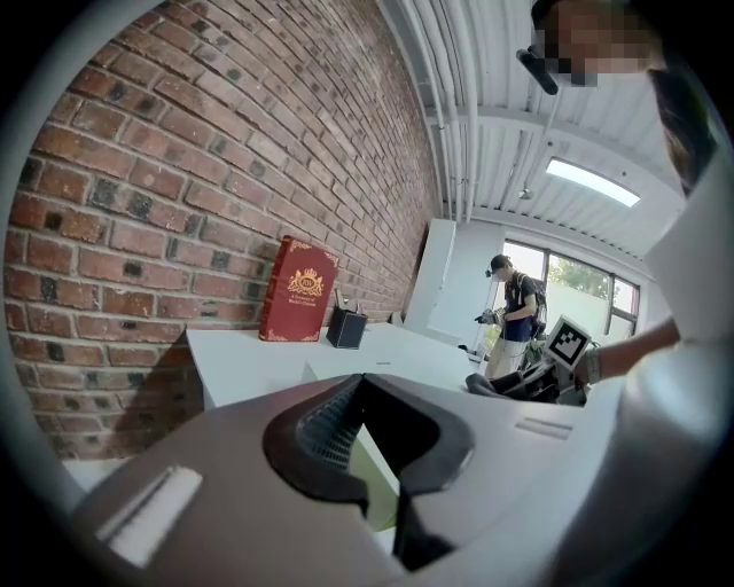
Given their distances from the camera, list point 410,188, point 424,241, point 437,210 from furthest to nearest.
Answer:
point 437,210, point 424,241, point 410,188

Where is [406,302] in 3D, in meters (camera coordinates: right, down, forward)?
(0.492, 0.132, 1.950)

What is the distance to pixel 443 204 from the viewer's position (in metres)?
2.689

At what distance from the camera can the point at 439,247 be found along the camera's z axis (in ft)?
5.687

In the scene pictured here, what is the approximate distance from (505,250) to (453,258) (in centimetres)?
121.5

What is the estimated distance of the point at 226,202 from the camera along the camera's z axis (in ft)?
0.981

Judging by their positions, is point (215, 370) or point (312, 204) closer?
point (215, 370)

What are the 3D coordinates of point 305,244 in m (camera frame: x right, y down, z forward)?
(-0.150, -0.119, 0.427)

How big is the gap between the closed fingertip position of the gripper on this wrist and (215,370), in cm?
29.3

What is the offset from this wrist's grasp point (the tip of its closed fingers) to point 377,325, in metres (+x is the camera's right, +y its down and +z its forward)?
(0.087, 0.177, 1.029)

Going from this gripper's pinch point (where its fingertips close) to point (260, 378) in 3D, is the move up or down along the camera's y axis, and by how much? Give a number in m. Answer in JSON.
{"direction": "down", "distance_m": 0.103}

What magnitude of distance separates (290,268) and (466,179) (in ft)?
8.187

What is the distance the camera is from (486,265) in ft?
8.927

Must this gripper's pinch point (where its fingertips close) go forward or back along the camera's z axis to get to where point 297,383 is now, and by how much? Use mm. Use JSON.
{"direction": "forward", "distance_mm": 181}

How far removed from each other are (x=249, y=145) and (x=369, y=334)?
830 mm

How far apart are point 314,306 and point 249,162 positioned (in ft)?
1.359

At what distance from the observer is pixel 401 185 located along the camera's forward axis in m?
1.050

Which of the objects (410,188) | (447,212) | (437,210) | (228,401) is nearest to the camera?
(228,401)

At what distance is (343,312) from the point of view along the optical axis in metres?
0.533

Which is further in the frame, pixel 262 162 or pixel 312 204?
pixel 312 204

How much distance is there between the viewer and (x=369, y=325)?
106.0 cm

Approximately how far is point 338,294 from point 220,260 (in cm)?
37.8

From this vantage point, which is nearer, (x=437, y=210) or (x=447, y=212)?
(x=437, y=210)

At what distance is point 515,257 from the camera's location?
277.4cm

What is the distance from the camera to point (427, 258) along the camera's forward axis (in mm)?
1773

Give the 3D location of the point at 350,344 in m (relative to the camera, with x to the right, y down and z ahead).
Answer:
(-0.043, 0.175, 0.544)

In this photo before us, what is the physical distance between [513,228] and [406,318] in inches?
114.54
